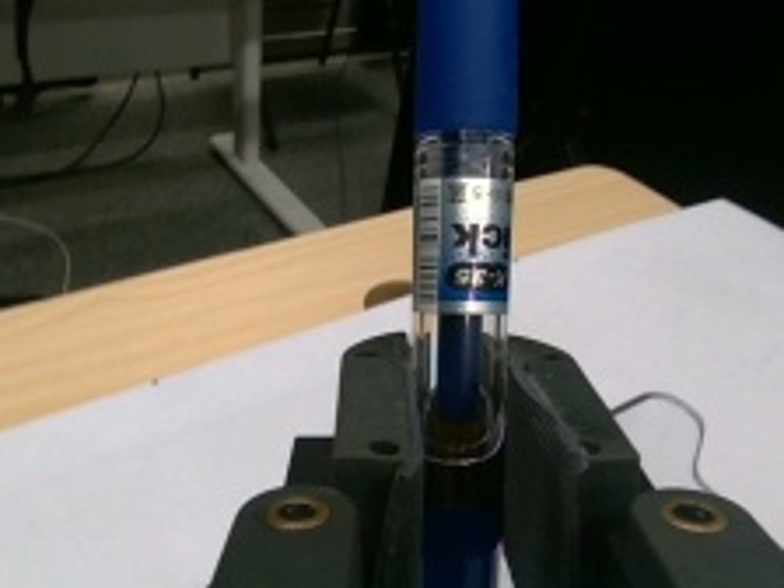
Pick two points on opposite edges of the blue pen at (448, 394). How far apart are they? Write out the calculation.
Actual size ≈ 1.1 cm
Edges: (418, 393), (502, 396)
Size in pixels = √((502 - 418)² + (396 - 393)²) = 84 px
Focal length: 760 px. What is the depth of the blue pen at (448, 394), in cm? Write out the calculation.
Distance = focal length × actual size / size in pixels = 760 × 1.1 / 84 = 10.0 cm
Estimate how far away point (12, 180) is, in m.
1.58
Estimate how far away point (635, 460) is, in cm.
8.2
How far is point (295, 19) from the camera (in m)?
2.12
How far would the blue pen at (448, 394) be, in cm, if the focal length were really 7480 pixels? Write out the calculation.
Distance = focal length × actual size / size in pixels = 7480 × 1.1 / 84 = 98.0 cm
